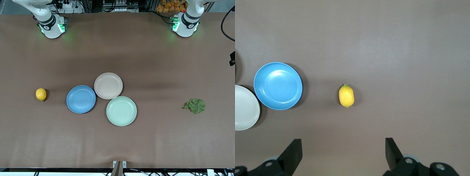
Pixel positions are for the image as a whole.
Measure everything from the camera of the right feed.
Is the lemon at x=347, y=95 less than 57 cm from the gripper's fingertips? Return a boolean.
true
